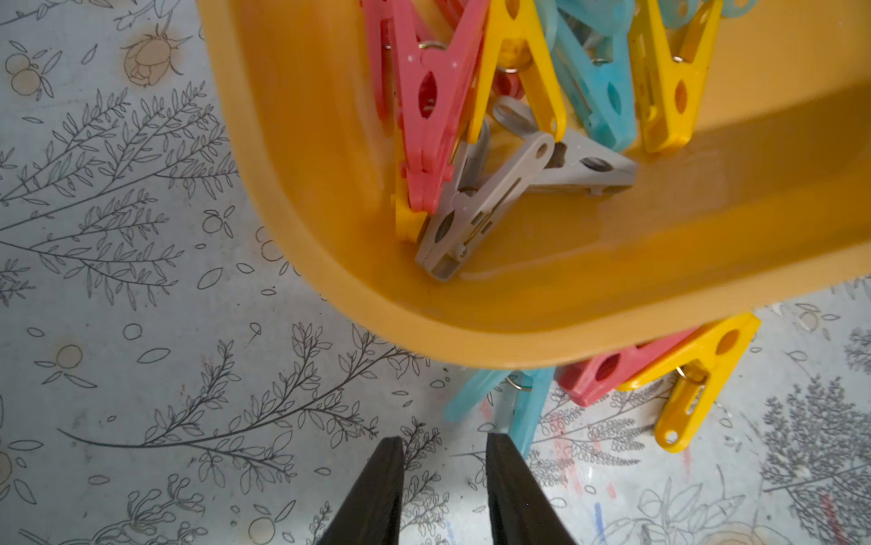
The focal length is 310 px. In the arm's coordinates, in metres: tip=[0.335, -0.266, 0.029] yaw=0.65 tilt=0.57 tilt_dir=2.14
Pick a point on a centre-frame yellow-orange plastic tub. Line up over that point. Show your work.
Centre-frame yellow-orange plastic tub: pixel (576, 269)
Where the gripper would land: (436, 426)
Offset right in the image ≈ 0.050 m
Offset up in the image ≈ 0.051 m
Image right, in the arm's axes = (cos(yaw), sin(yaw)) = (cos(0.65), sin(0.65)) = (0.796, 0.605)
Image up, in the arm's axes = (-sin(yaw), cos(yaw)) = (-0.605, 0.796)
Move = offset right × image right + offset up × image up = 0.050 × (0.796, 0.605) + 0.051 × (-0.605, 0.796) = (0.009, 0.071) m
New position = tip + move = (0.335, -0.266) + (0.009, 0.071) = (0.344, -0.195) m
Distance to move = √(0.009² + 0.071²) = 0.072 m
Already lined up (within 0.02 m)? 0.072 ≥ 0.02, so no
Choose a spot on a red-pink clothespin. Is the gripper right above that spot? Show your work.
Red-pink clothespin: pixel (588, 379)
Where the gripper would land: (436, 426)
Offset right in the image ≈ 0.051 m
Offset up in the image ≈ 0.016 m
Image right, in the arm's axes = (cos(yaw), sin(yaw)) = (cos(0.65), sin(0.65)) = (0.796, 0.605)
Image up, in the arm's axes = (-sin(yaw), cos(yaw)) = (-0.605, 0.796)
Move = offset right × image right + offset up × image up = 0.051 × (0.796, 0.605) + 0.016 × (-0.605, 0.796) = (0.031, 0.044) m
New position = tip + move = (0.335, -0.266) + (0.031, 0.044) = (0.366, -0.222) m
Distance to move = √(0.031² + 0.044²) = 0.054 m
Lined up (within 0.02 m)? 0.054 ≥ 0.02, so no
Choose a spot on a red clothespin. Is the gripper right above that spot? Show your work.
Red clothespin: pixel (433, 71)
Where the gripper would land: (436, 426)
Offset right in the image ≈ -0.001 m
Offset up in the image ≈ 0.106 m
Image right, in the arm's axes = (cos(yaw), sin(yaw)) = (cos(0.65), sin(0.65)) = (0.796, 0.605)
Image up, in the arm's axes = (-sin(yaw), cos(yaw)) = (-0.605, 0.796)
Move = offset right × image right + offset up × image up = -0.001 × (0.796, 0.605) + 0.106 × (-0.605, 0.796) = (-0.065, 0.084) m
New position = tip + move = (0.335, -0.266) + (-0.065, 0.084) = (0.270, -0.182) m
Distance to move = √((-0.065)² + 0.084²) = 0.106 m
Lined up (within 0.02 m)? 0.106 ≥ 0.02, so no
